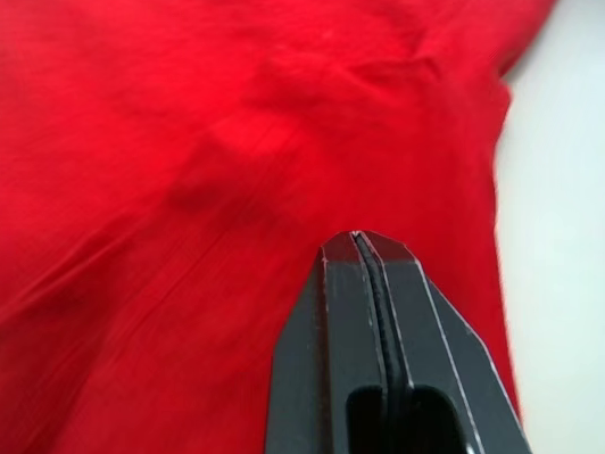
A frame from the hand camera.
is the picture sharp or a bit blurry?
a bit blurry, especially toward the top
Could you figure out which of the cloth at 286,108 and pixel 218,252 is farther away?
The cloth at 286,108.
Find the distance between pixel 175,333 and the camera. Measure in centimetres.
Roughly 9.3 cm.
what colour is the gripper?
dark grey, almost black
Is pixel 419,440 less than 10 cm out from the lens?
Yes
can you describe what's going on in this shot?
a dark gripper with its jaws together points in from the bottom, over a piece of red fabric with some creases in it. the fabric fills most of the view, and a plain white surface shows along the right side.
